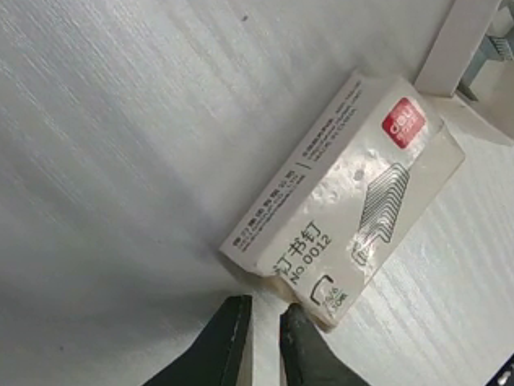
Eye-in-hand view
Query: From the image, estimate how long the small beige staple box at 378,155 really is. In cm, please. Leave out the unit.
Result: 5.0
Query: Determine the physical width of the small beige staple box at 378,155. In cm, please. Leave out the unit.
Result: 3.1
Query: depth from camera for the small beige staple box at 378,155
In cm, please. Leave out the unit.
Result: 13.6
